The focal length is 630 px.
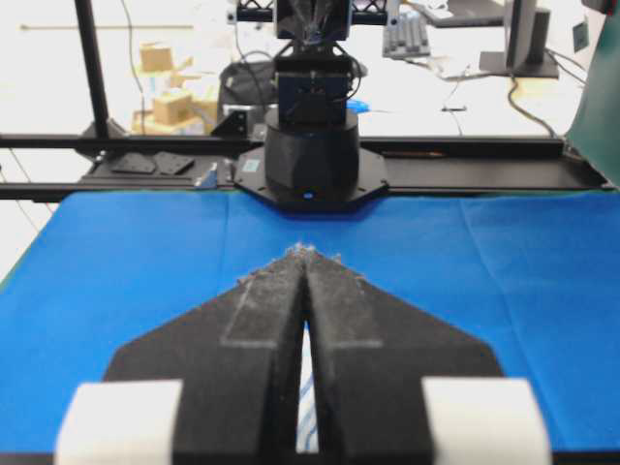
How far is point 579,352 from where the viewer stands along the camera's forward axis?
0.56m

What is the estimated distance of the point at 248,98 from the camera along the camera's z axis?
250.8 cm

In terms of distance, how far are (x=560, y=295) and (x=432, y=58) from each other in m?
1.03

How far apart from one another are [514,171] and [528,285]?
11.69 inches

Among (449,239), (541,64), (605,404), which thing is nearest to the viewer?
(605,404)

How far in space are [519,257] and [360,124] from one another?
0.50 meters

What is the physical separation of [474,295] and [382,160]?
289 millimetres

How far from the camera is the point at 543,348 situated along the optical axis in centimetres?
55.9

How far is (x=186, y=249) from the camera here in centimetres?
69.3

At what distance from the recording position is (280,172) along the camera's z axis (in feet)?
2.55

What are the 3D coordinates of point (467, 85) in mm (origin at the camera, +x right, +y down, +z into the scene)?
(342, -333, 1335)

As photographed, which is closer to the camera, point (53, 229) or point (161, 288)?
point (161, 288)

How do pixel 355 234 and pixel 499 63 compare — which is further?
pixel 499 63

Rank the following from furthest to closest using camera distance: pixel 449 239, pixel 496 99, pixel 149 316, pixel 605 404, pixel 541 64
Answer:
pixel 541 64, pixel 496 99, pixel 449 239, pixel 149 316, pixel 605 404

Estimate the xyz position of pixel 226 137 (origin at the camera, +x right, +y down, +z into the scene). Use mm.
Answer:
(-121, -159, 950)

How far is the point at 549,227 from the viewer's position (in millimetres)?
730

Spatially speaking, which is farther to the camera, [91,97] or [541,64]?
[541,64]

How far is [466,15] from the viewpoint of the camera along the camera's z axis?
1901 mm

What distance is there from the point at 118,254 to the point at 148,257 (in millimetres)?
35

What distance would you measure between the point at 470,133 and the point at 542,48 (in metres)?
0.55

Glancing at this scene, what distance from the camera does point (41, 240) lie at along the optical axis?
70.9cm

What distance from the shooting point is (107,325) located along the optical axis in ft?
1.92

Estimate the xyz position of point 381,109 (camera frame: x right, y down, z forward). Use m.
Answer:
(0.141, -0.249, 1.184)
